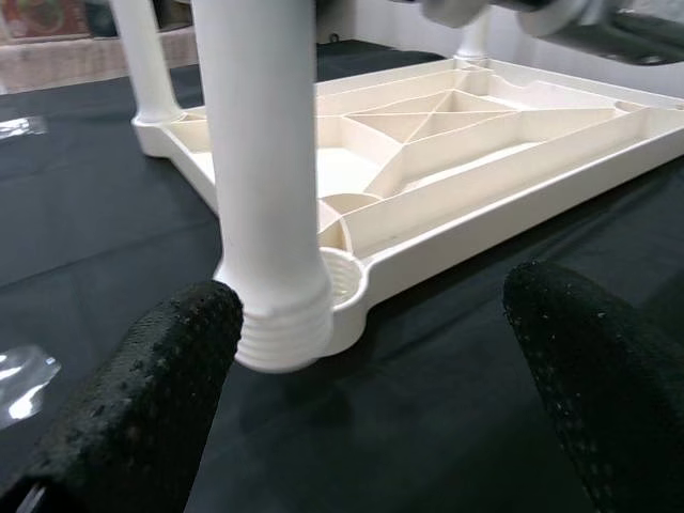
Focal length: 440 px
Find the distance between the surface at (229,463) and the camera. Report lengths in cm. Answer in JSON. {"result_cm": 18.0}
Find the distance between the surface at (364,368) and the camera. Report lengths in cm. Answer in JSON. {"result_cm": 22.0}
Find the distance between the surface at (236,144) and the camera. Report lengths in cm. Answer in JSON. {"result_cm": 13.8}
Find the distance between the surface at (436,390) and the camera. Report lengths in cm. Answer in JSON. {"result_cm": 20.9}
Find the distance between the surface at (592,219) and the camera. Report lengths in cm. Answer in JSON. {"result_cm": 33.2}
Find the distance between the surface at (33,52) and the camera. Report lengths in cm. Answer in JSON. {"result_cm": 100.3}
